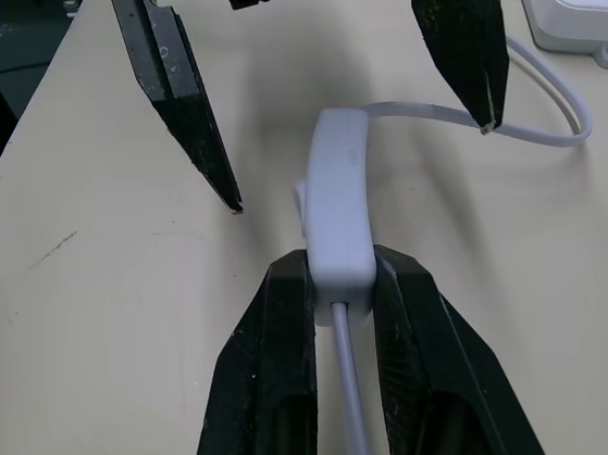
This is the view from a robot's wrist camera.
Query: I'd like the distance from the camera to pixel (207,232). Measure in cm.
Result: Somewhere near 17.3 centimetres.
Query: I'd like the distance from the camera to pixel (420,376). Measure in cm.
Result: Somewhere near 6.2 centimetres.
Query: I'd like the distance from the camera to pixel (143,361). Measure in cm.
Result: Somewhere near 14.5 centimetres.
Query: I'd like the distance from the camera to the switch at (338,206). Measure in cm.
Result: Somewhere near 9.4 centimetres.
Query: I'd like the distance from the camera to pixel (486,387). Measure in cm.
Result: Somewhere near 6.2 centimetres.
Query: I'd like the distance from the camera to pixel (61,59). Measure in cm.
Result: Somewhere near 23.4 centimetres.
